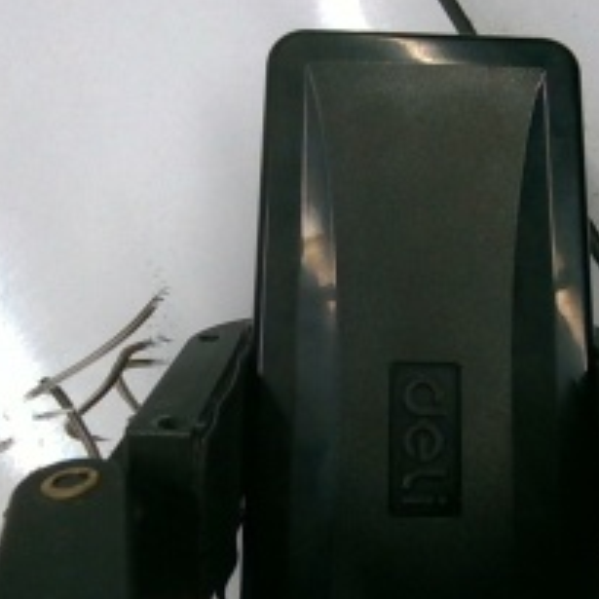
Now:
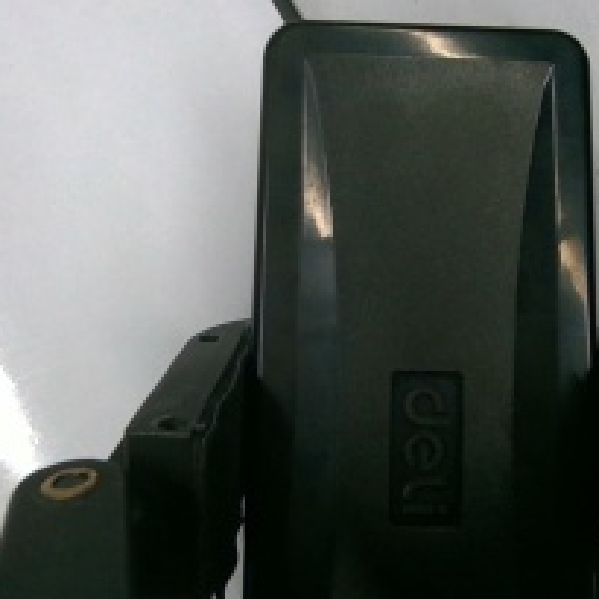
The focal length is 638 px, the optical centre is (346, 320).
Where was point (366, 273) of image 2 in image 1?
moved
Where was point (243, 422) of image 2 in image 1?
on the gripper
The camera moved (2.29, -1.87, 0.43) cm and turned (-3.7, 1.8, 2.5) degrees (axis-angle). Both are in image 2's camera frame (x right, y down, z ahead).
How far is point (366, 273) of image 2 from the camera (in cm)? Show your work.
Same point in image 1: it moved, so can't triangulate
Depth by eye ≈ 8.1 cm
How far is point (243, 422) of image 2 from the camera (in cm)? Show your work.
Same point in image 1: it moves with the camera, so can't triangulate
Depth by eye ≈ 7.9 cm
